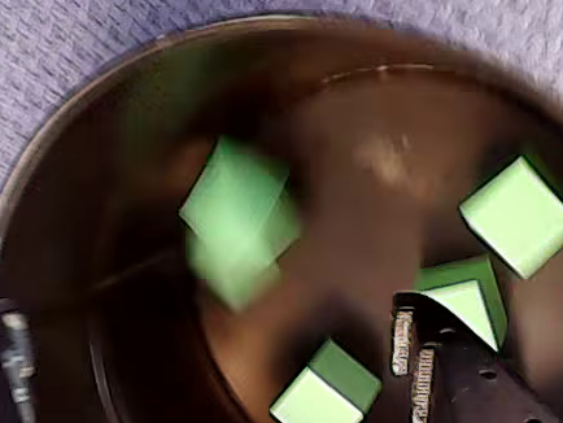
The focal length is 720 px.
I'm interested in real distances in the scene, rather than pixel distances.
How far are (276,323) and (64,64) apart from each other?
10.8cm

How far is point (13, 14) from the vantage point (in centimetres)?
22.0

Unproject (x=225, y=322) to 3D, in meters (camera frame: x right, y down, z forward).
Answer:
(-0.018, 0.035, 0.221)

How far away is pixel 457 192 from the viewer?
0.194 metres

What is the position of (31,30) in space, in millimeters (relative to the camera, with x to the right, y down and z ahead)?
(-84, -60, 219)

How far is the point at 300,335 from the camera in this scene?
21.8 centimetres

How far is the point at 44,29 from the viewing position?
0.714 feet

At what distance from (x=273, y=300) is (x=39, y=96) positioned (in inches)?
4.04

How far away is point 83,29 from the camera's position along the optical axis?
8.39 inches

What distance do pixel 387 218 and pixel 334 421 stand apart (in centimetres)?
6.1

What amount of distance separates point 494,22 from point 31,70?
0.488ft

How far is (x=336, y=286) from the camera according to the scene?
214 mm

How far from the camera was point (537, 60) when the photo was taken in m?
0.180

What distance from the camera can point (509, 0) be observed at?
0.178m

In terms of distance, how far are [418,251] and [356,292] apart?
0.023 m

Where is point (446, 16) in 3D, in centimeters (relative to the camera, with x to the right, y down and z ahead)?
(4.5, -5.3, 18.5)

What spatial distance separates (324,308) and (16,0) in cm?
14.4

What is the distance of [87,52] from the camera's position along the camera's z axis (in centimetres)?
21.5
